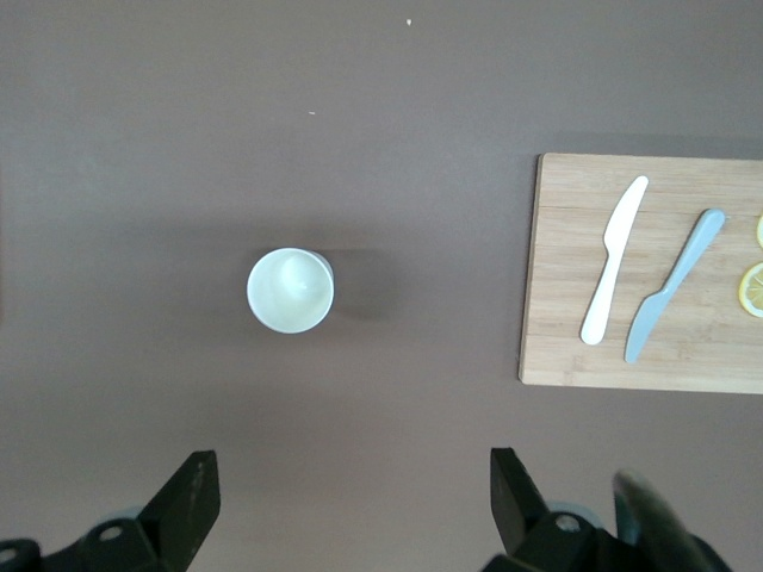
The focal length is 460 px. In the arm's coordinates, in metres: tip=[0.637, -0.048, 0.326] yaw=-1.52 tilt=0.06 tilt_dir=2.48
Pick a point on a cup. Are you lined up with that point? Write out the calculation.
Cup: at (290, 286)
Going straight down, the gripper lands at: (383, 294)
Gap right in the picture: about -0.098 m
Gap up in the picture: about 0.010 m
Picture right, in the arm's axes = (cos(yaw), sin(yaw)) = (cos(-1.52), sin(-1.52)) = (0.051, -0.999)
Picture up, in the arm's axes = (-sin(yaw), cos(yaw)) = (0.999, 0.051)
Move = gap right * picture right + gap up * picture up = -0.098 * (0.051, -0.999) + 0.010 * (0.999, 0.051) = (0.005, 0.098) m
New position = tip + move = (0.637, -0.048) + (0.005, 0.098) = (0.642, 0.050) m
Distance to move = sqrt(0.005^2 + 0.098^2) = 0.098 m
Lined up (within 0.02 m)? 0.098 >= 0.02, so no
